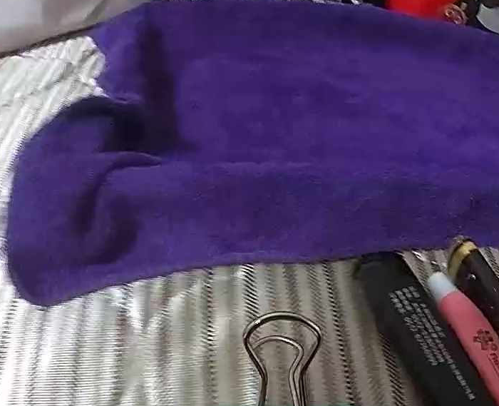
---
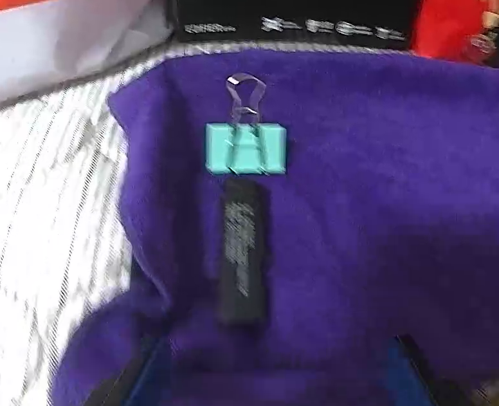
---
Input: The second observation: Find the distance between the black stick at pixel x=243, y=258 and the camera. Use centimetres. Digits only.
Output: 17.8
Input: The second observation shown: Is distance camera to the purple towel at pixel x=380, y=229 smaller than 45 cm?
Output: yes
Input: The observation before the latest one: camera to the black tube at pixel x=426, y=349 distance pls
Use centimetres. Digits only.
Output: 13.3
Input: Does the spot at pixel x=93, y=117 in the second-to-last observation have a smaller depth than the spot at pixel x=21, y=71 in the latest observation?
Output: yes
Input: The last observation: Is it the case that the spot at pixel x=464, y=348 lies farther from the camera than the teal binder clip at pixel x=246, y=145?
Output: no
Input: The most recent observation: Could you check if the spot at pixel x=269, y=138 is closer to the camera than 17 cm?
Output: no
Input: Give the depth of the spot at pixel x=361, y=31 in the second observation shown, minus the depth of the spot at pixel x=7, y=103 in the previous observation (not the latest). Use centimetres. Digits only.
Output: 4.8
